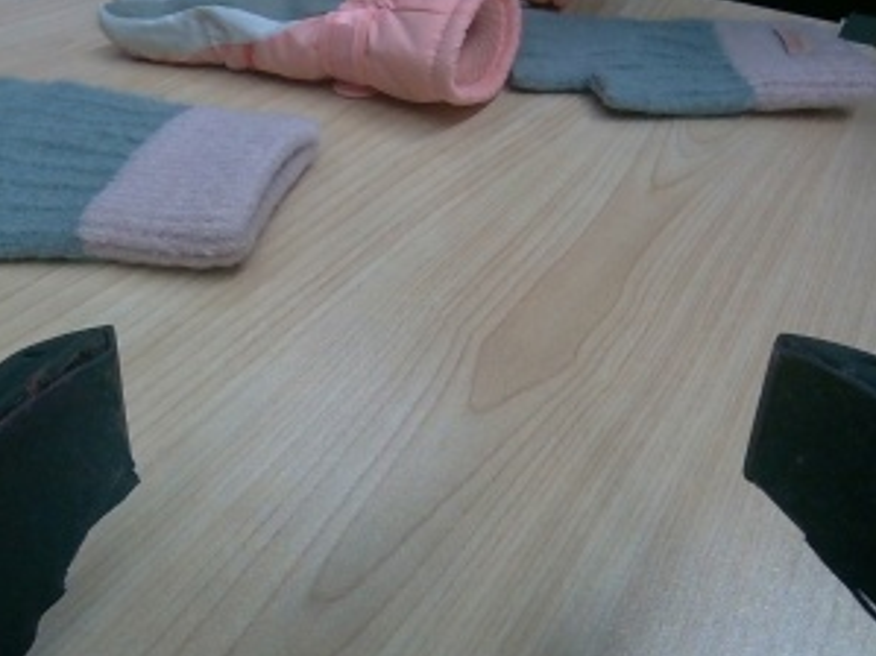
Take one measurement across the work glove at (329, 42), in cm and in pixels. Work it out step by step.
Physical span ≈ 18.5 cm
Opposite edges: (112, 42), (517, 42)
Apparent span = 517 - 112 = 405 px
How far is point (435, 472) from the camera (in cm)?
14.2
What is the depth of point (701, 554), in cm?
12.9
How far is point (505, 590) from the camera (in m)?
0.123
